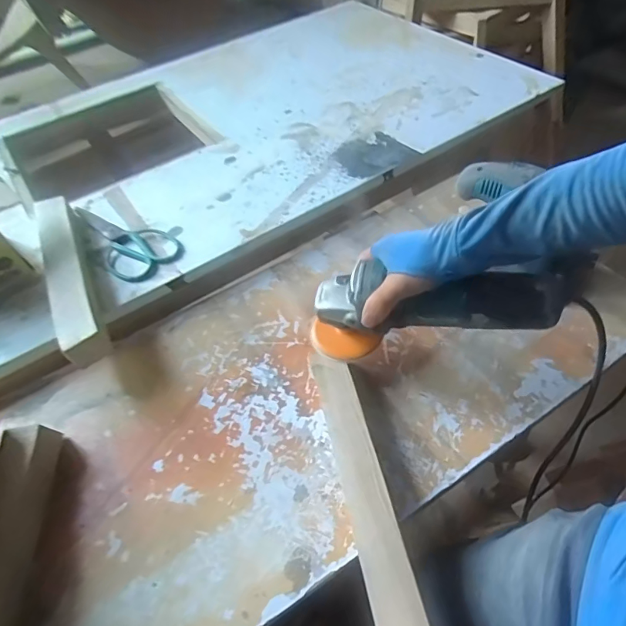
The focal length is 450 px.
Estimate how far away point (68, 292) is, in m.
0.626
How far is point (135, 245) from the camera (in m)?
0.711
